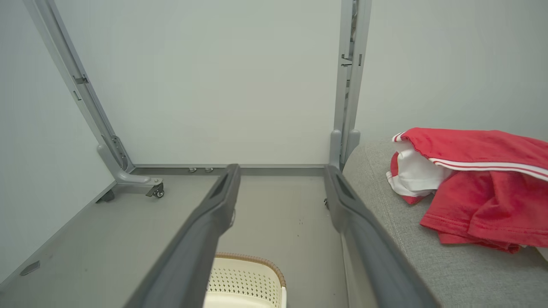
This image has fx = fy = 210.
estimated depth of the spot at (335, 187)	9.3 cm.
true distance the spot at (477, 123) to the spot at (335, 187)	94.3 cm.
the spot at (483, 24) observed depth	57.1 cm.
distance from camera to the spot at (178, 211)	83.2 cm.
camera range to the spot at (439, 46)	61.7 cm.
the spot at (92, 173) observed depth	79.9 cm.
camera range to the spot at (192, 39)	69.2 cm.
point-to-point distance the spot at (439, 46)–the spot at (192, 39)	77.7 cm.
